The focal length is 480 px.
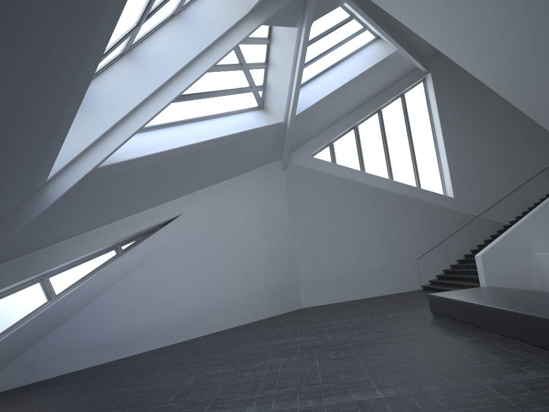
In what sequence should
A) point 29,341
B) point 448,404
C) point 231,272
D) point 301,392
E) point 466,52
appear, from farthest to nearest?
point 231,272, point 466,52, point 29,341, point 301,392, point 448,404

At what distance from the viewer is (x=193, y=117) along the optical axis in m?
14.7

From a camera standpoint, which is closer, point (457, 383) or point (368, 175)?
point (457, 383)

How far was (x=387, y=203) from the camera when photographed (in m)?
20.2

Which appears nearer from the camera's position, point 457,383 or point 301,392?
point 457,383

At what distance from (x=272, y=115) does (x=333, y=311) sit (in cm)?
740

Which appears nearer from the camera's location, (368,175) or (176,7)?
(176,7)

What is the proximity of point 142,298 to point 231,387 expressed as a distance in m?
6.10

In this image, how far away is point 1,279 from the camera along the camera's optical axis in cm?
996

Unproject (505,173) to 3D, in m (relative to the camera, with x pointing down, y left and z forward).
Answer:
(-1.49, -10.60, 21.84)

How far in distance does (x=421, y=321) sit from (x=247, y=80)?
375 inches

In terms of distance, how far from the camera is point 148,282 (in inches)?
498

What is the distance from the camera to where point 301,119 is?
60.4ft

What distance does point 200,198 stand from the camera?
1516cm

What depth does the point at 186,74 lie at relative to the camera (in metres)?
11.3

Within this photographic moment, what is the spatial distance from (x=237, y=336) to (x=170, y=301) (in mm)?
2127

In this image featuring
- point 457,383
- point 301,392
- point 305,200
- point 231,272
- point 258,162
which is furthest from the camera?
point 305,200

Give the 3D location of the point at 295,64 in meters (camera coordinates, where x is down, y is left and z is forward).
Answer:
(-4.70, -0.71, 15.83)

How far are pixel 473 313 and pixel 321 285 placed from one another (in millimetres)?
10679

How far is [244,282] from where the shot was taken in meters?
16.0

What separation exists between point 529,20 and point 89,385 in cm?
1139

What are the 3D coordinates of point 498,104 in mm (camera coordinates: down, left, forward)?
(-4781, -10534, 22374)

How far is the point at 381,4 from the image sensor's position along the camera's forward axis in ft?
44.5
